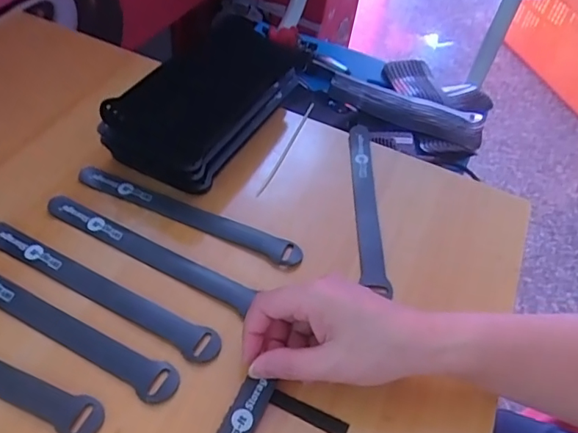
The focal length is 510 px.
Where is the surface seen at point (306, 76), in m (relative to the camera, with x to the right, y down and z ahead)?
(0.027, -0.214, 0.784)

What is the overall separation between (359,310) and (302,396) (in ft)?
0.241

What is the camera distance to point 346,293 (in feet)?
1.058

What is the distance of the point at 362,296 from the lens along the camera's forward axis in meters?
0.324

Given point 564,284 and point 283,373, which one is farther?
point 564,284

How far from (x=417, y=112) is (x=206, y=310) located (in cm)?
45.0

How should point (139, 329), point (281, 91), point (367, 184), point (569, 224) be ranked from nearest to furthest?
point (139, 329)
point (367, 184)
point (281, 91)
point (569, 224)

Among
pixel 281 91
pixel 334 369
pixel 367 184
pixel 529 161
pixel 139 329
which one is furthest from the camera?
pixel 529 161

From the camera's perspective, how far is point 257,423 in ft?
1.047

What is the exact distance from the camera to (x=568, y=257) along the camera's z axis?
1201 mm

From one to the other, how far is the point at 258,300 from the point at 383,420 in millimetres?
115

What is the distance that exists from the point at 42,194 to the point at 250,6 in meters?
1.136

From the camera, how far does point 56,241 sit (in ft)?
1.333

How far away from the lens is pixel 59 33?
26.01 inches

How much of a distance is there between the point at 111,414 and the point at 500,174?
4.272ft

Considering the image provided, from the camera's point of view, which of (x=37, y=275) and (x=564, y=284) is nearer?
(x=37, y=275)

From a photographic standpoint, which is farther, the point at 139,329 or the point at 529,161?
the point at 529,161

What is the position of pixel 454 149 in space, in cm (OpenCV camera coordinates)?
(21.2, -8.6, 65.6)

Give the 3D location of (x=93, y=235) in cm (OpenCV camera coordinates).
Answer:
(-15.7, 1.5, 41.4)

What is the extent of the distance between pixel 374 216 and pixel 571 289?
0.885m

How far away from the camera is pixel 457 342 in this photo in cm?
30.6

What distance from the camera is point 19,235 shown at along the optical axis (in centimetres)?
40.8

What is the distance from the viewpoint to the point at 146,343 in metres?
0.352
